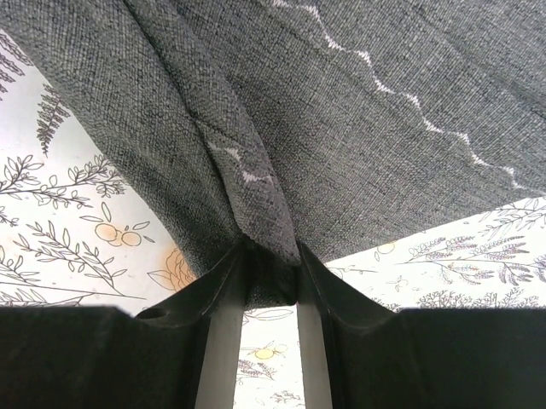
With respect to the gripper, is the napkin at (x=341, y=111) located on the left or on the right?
right
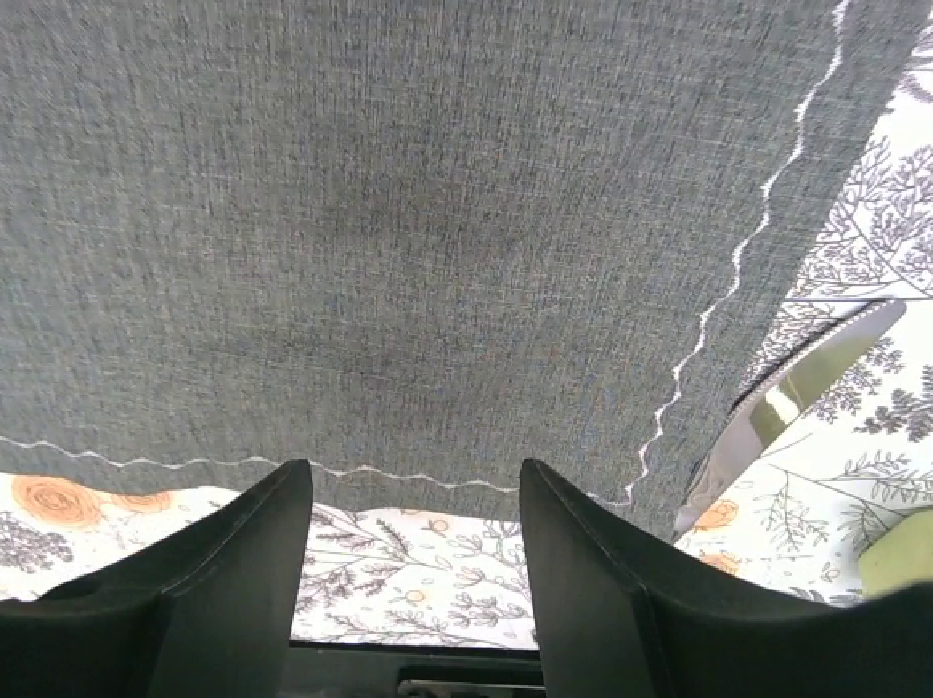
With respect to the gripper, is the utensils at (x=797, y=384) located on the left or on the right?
right
